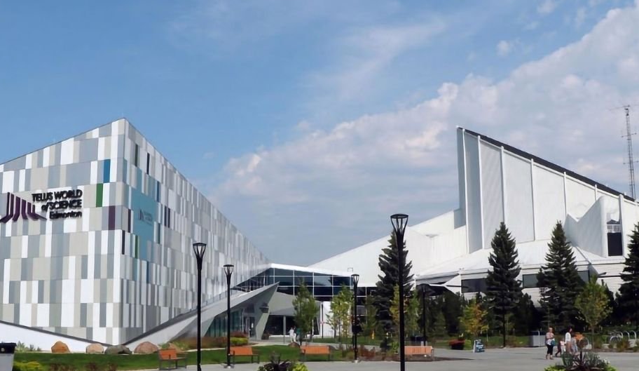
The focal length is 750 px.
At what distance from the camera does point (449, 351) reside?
1884 inches

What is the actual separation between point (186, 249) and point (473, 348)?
24.4m

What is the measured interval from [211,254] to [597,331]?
35295 millimetres

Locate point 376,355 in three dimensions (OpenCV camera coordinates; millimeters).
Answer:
(2884, 8598, 37977)

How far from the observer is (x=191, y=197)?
6219 cm

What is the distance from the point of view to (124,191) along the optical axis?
44636 millimetres

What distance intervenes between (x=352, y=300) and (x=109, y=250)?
2800cm

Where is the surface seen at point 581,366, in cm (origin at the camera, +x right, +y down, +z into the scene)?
(567, 390, 1623)

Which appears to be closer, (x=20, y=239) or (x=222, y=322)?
(x=20, y=239)

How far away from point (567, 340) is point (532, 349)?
52.0ft

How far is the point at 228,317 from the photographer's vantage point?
29.7 m

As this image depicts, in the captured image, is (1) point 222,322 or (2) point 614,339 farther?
(1) point 222,322

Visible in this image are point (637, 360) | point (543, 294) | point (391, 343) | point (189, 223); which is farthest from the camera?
point (543, 294)

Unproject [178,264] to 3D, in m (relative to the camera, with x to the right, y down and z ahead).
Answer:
(-10.82, 6.07, 57.77)

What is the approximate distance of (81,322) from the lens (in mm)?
43889

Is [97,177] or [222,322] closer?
[97,177]

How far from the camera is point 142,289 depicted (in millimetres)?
48111

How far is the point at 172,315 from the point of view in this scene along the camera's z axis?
56332 mm

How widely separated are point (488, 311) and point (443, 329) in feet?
14.5

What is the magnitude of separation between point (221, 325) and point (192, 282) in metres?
4.92

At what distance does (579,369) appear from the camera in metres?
16.2

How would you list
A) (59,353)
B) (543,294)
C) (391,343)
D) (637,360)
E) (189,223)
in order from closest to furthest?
(637,360) < (59,353) < (391,343) < (189,223) < (543,294)

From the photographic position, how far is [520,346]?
2103 inches
